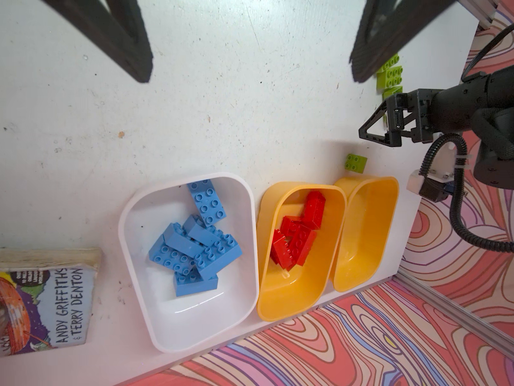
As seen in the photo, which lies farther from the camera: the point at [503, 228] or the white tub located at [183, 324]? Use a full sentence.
Between the point at [503, 228] and the white tub located at [183, 324], the greater distance from the camera belongs to the point at [503, 228].
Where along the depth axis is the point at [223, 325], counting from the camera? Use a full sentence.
In camera coordinates, the point at [223, 325] has a depth of 13.8 inches.
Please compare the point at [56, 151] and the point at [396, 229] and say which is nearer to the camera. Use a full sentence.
In the comparison between the point at [56, 151] and the point at [396, 229], the closer to the camera is the point at [56, 151].
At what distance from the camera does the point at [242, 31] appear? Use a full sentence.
From the look of it, the point at [242, 31] is 11.4 inches from the camera.
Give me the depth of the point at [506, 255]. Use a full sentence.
From the lens, the point at [506, 255] is about 22.4 inches away.
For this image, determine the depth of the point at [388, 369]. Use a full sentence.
The camera is separated from the point at [388, 369] by 19.3 inches.
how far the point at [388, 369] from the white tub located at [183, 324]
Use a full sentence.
The Euclidean distance from the point at [388, 369] to the white tub located at [183, 324] measures 18.6 inches.
